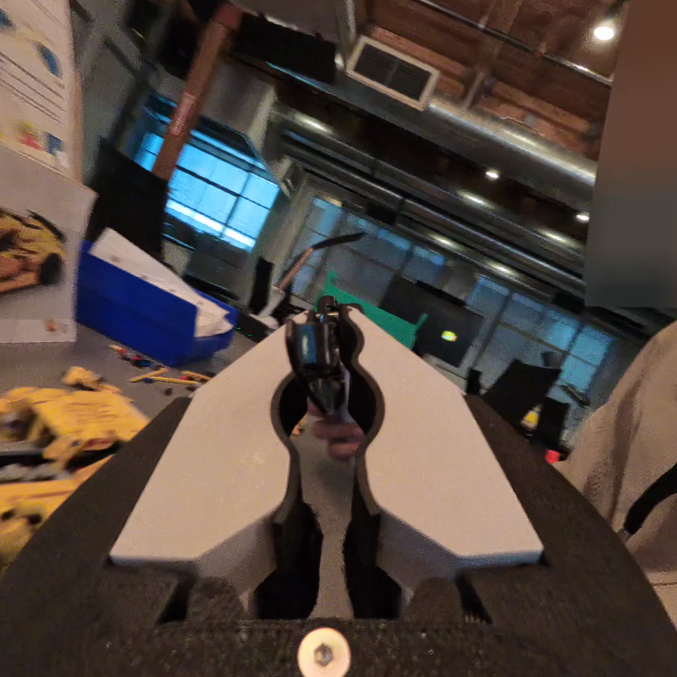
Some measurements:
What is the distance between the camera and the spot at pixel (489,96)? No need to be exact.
413 centimeters
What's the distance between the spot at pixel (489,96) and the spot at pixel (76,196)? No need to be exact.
448 centimeters
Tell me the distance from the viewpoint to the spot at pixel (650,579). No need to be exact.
31 centimeters
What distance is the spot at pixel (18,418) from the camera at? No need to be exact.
24 centimeters
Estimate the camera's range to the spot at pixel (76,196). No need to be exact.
53 centimeters
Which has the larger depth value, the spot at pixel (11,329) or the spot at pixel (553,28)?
the spot at pixel (553,28)
